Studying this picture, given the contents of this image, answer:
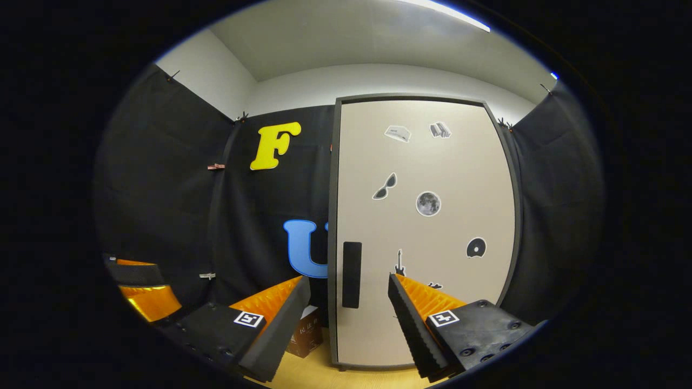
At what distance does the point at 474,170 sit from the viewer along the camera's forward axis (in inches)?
10.00

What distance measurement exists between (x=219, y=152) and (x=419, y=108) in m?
1.091

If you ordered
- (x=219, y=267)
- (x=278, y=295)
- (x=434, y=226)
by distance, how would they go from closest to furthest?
(x=278, y=295)
(x=434, y=226)
(x=219, y=267)

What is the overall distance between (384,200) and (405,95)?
28.6 cm

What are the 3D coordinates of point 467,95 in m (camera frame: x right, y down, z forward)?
(1.001, -0.971, 0.925)

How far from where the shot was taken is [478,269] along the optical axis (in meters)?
0.218

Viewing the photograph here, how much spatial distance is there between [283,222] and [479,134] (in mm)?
796

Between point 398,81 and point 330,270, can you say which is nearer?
point 330,270

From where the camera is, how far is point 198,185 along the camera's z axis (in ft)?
2.238

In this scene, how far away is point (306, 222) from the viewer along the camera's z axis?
2.420 feet

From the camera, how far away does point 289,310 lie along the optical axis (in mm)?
88

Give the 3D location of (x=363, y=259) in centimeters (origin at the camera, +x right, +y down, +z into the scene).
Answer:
(2.7, 11.5, 27.4)

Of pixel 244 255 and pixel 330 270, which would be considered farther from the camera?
pixel 244 255

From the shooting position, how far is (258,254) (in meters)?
0.727

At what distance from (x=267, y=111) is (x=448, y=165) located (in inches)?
54.41

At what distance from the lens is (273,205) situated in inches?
30.24

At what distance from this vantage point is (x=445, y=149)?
10.83 inches

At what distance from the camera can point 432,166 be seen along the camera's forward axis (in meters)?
0.277

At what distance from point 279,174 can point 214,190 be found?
1.395 feet

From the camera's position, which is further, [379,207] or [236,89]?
[236,89]

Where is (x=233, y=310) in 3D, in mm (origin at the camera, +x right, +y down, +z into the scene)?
(-66, 73, 63)

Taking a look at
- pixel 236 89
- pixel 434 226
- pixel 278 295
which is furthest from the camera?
pixel 236 89

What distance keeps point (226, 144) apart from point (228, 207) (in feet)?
1.589
